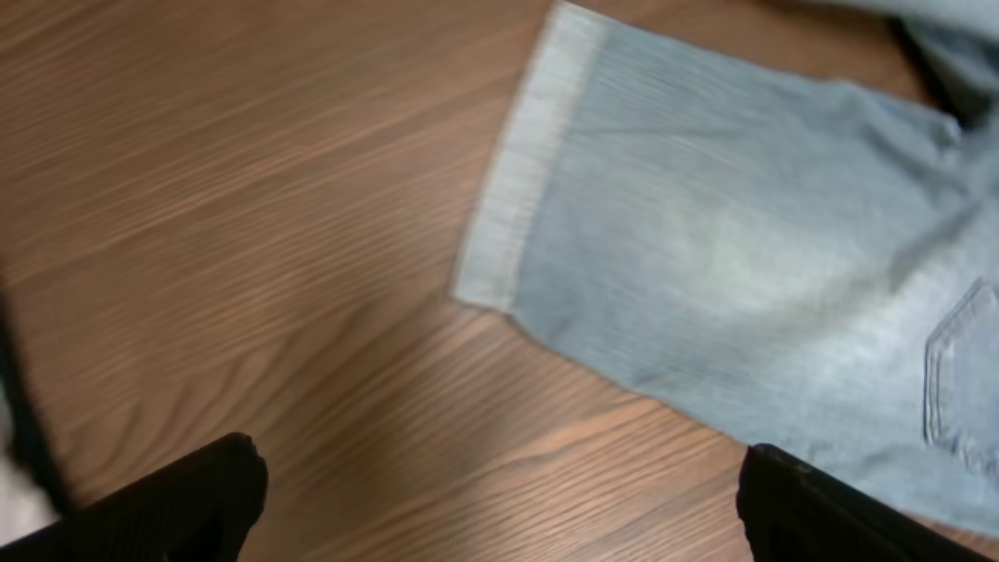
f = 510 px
How far should the end effector advance along its axis to be level with the back pocket, in centimetres? 22.1 centimeters in the pointing direction.
Does the back pocket lie left or right of the jaws? I'd say right.
